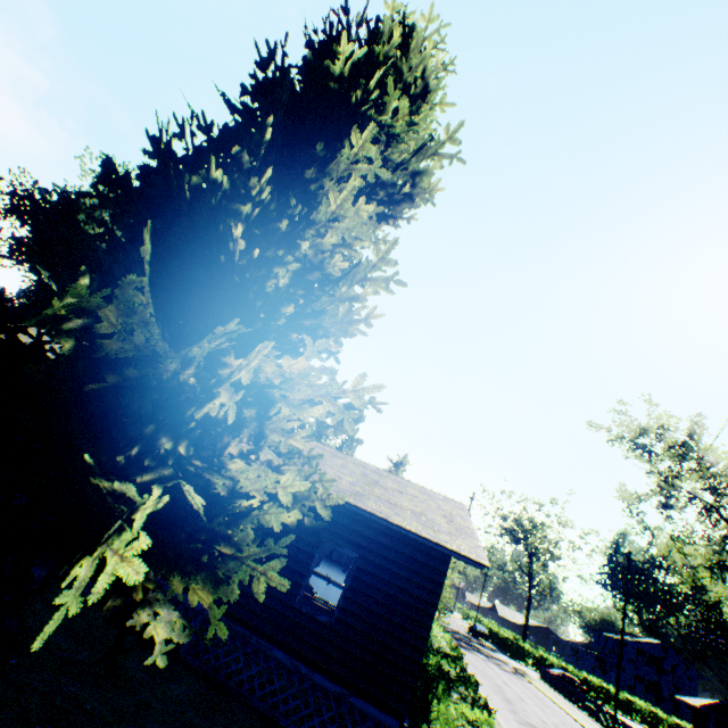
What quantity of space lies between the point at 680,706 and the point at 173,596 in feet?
269

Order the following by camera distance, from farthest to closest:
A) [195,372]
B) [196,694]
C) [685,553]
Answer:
[685,553]
[196,694]
[195,372]

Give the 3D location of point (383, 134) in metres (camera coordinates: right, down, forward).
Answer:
(0.53, -6.13, 9.74)

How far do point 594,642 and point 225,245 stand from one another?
90.1 metres

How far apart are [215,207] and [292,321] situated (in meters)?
3.27

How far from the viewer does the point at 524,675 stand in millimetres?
36156

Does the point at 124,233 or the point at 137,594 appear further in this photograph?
the point at 124,233

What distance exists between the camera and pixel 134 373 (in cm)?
505

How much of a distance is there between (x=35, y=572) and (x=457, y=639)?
45.1 metres

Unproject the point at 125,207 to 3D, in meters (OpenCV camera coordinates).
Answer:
(-4.51, -2.96, 6.89)

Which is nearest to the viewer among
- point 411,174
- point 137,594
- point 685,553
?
point 137,594

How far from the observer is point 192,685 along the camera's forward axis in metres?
7.59

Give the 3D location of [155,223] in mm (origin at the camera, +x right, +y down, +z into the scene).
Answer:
(-4148, -2792, 7234)

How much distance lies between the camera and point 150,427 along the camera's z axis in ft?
18.5

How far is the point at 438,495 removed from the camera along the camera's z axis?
1398 centimetres

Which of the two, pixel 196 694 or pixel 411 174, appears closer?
pixel 196 694

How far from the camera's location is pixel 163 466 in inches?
211

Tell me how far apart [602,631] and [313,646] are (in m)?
80.0

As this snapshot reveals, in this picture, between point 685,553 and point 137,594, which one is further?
point 685,553

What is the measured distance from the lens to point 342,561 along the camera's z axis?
17.9 m

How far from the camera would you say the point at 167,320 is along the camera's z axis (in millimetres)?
7355

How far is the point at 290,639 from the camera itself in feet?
27.3

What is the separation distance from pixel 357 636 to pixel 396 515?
2.75 m
